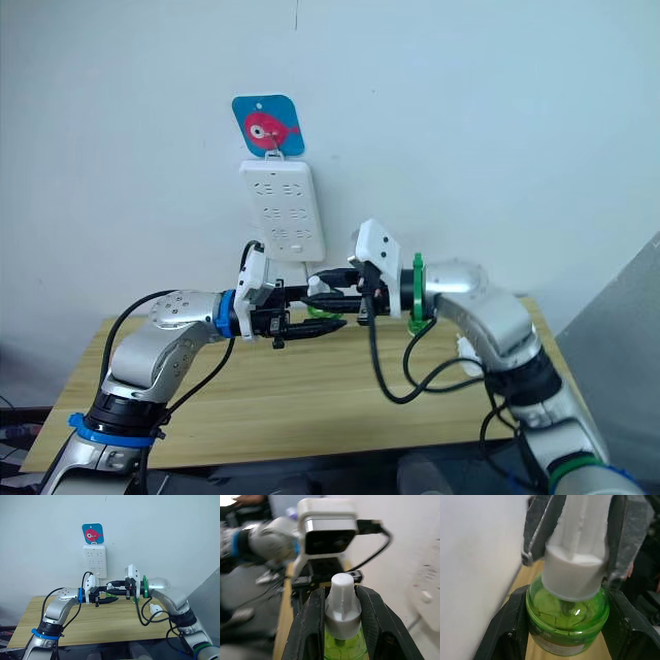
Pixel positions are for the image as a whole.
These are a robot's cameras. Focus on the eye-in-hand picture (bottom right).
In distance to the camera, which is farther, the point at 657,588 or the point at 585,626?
the point at 657,588

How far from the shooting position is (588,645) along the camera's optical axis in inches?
2.78

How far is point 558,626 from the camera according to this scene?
0.06 m

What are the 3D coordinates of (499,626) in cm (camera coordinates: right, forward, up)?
(-2.1, 5.9, -2.0)

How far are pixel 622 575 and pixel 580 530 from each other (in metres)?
0.02

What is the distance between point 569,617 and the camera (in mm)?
62

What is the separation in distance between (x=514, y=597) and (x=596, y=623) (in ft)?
0.14

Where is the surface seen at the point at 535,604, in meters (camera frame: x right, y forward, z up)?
(-0.007, 0.066, -0.012)

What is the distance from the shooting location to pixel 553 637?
6.3 cm

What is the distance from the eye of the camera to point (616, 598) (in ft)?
0.23

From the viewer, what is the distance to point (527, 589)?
7.4 centimetres

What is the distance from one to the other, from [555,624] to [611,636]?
0.03 m

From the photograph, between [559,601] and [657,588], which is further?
[657,588]

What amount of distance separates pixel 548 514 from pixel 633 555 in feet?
0.12

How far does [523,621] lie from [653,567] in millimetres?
1000

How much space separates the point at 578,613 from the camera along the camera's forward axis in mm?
63

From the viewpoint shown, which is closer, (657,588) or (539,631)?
(539,631)

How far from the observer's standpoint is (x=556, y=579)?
5.6 cm

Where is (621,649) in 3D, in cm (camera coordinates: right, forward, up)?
(3.1, 6.1, -3.1)

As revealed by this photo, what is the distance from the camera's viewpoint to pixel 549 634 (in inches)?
2.46
